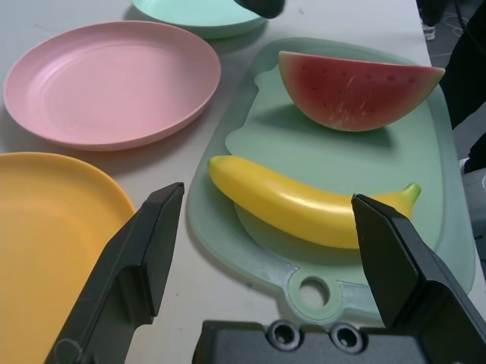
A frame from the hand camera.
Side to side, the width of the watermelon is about six centimetres.
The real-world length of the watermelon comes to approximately twelve centimetres.
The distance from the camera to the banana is twenty centimetres.
